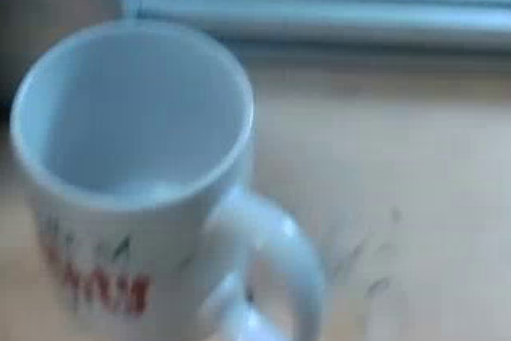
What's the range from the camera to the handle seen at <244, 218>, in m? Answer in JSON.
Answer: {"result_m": 0.320}
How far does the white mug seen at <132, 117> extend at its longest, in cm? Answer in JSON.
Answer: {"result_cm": 12.4}
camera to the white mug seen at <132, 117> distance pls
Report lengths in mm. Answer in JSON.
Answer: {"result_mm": 384}
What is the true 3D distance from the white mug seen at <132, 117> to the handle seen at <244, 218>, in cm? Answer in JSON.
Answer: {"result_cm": 8.5}
